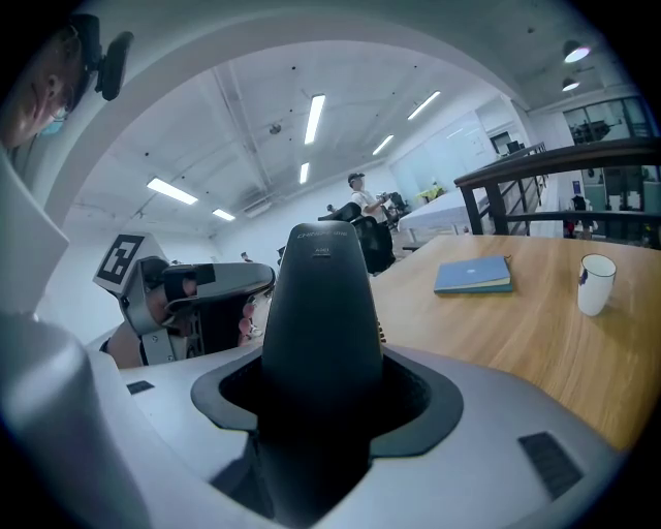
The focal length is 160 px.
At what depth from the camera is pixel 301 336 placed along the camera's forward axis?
0.081m

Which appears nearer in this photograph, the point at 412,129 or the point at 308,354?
the point at 308,354

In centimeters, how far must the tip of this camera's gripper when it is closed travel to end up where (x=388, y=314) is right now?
39.8

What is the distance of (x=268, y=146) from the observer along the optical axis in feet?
9.708

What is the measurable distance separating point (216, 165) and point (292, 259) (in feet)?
12.729

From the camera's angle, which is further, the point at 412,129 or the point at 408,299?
the point at 412,129

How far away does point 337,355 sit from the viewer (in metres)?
0.075

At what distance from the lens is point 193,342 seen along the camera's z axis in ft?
0.425

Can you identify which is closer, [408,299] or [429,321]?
[429,321]

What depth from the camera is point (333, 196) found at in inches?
198.06

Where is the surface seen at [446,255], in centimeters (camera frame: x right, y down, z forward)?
(48.4, -4.3, 54.8)

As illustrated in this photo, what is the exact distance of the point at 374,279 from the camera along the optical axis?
0.706 meters

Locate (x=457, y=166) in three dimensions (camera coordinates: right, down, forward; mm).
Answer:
(3402, -2619, 3007)

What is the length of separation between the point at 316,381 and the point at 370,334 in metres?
0.038

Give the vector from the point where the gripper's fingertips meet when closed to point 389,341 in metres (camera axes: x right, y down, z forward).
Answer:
(0.161, 0.134, 0.245)

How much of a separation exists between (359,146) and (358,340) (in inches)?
237.98

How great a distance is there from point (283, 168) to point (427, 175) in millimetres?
4362

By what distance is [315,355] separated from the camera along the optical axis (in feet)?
0.246

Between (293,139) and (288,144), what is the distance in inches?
6.46

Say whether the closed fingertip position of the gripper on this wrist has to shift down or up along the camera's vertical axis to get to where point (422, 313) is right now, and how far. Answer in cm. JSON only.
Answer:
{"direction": "down", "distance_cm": 7.4}

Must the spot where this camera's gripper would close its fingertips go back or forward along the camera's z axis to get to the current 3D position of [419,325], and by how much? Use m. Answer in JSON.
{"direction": "forward", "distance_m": 0.236}

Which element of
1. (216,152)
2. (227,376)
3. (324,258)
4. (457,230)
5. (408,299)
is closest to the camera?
(227,376)

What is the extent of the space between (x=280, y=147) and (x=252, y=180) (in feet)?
3.857

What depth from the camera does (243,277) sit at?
142mm

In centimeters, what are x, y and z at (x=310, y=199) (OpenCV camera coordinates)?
(-58.3, -221.3, 497.2)

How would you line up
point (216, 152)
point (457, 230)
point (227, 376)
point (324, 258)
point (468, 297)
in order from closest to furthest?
point (227, 376) < point (324, 258) < point (468, 297) < point (457, 230) < point (216, 152)

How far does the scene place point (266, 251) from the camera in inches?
189.72
